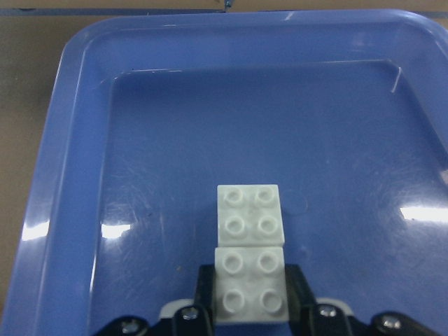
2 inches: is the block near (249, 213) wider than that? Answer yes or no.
no
